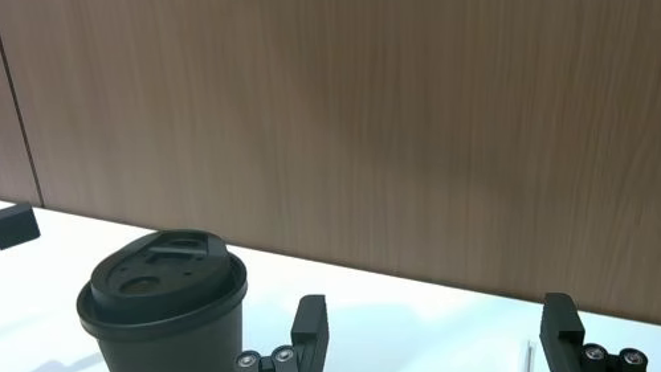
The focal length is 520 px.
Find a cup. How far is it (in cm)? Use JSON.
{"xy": [159, 302], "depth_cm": 25.6}
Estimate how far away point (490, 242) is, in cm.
44.3
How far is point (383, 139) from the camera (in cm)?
44.0
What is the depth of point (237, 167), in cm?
50.1
